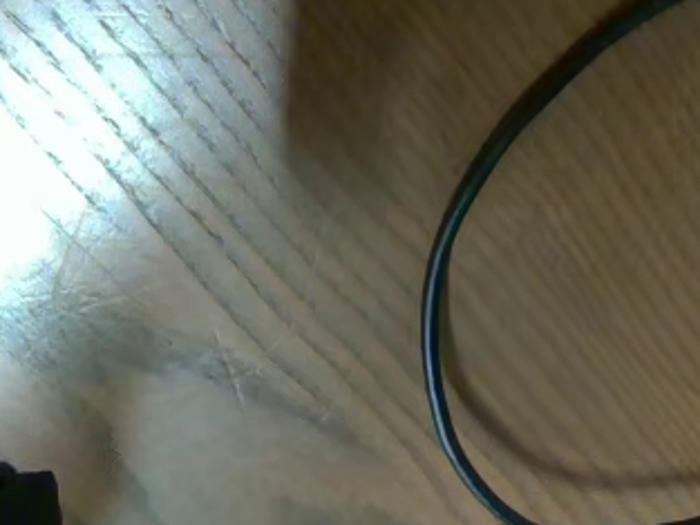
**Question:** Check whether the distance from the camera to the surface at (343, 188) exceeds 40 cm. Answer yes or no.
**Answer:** No

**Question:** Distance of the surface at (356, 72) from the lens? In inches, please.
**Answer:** Roughly 6.2 in.

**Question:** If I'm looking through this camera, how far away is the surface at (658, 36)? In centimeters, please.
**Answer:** I'd estimate 15.5 cm.

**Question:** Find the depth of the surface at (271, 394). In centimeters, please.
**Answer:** Its depth is about 19.8 cm.

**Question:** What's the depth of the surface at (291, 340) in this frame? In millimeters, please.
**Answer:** It's roughly 190 mm from the lens.

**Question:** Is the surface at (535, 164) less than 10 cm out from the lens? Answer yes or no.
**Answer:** No

